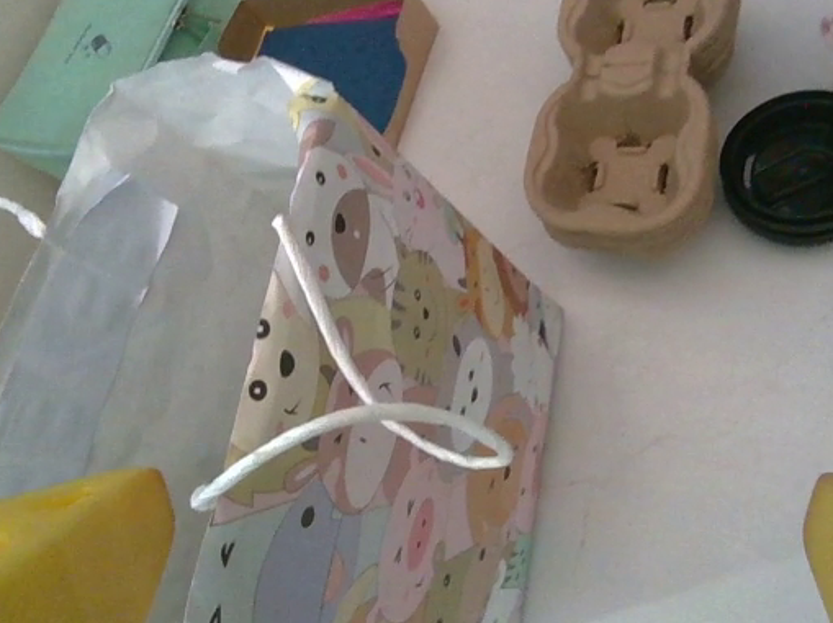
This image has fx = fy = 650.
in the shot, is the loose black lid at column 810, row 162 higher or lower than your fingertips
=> In the shot, the loose black lid at column 810, row 162 appears higher than the fingertips.
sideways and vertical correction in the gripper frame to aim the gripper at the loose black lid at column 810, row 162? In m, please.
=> You'd move 0.191 m to the right and 0.039 m down.
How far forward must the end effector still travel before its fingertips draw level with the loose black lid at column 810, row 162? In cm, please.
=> The loose black lid at column 810, row 162 is 29.9 cm ahead.
